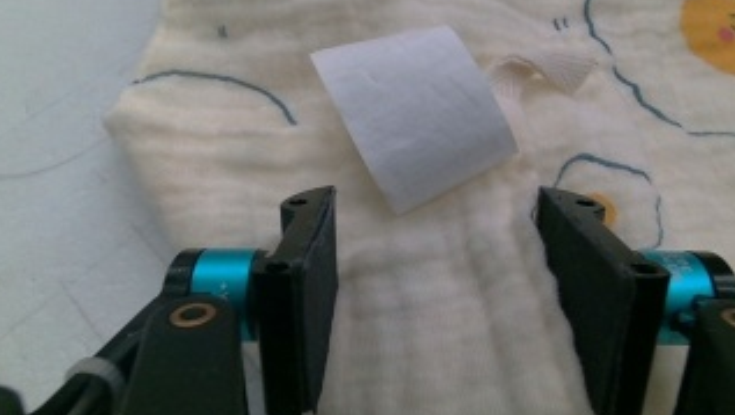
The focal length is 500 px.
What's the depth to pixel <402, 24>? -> 13.3 cm
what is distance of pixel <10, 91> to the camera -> 15.5 cm
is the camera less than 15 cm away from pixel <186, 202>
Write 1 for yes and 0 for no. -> 1
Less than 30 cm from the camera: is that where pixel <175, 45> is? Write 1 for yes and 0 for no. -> 1
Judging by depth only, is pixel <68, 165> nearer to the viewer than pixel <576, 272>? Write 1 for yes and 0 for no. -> 0
